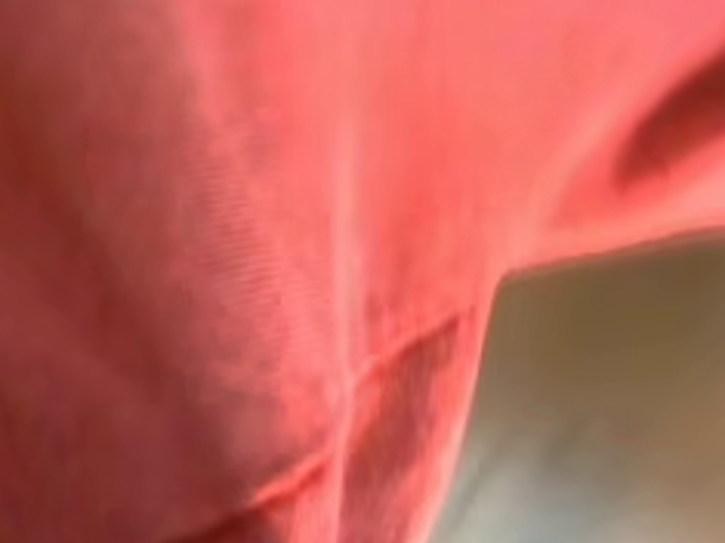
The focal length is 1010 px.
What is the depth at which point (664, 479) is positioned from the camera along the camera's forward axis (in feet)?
2.29

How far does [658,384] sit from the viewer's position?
662mm

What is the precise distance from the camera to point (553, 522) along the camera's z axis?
59.9 cm

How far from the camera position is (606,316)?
1.959 feet

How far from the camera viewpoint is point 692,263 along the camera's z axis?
25.97 inches

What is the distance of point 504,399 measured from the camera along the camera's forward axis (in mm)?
537
